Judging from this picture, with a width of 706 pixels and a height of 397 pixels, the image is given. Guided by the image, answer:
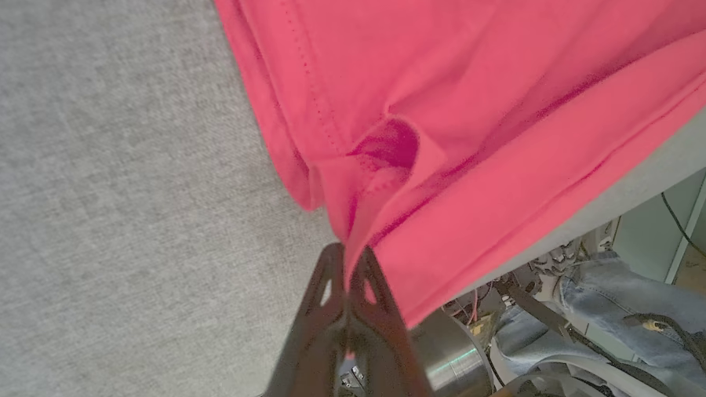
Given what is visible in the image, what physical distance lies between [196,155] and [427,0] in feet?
0.28

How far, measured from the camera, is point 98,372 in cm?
13.6

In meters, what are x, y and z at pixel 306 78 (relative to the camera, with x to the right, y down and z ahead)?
(-0.014, -0.036, 0.116)

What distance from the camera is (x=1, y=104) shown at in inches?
3.52

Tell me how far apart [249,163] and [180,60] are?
0.04 meters

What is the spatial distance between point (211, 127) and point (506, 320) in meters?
0.88

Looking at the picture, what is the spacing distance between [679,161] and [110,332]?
0.40 meters

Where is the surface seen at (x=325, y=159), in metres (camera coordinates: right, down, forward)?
(-0.009, -0.012, 0.121)

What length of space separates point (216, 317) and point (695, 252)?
1.22 meters

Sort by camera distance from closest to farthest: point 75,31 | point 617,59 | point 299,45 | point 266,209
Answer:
point 75,31
point 299,45
point 266,209
point 617,59

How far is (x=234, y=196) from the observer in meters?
0.13

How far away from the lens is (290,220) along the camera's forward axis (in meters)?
0.14

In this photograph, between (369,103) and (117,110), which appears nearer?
(117,110)

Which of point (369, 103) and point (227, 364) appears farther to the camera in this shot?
point (227, 364)

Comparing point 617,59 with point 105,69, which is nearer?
point 105,69

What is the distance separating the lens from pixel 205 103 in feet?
0.36

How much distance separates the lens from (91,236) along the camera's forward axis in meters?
0.11

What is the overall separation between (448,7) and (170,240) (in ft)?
0.38

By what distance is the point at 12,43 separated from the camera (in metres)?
0.09

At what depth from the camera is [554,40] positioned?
0.461ft

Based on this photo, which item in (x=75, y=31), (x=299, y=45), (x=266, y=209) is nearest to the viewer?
(x=75, y=31)

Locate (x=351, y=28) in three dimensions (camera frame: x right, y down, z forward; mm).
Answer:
(0, -50, 116)

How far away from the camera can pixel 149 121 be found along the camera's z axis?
0.11 metres
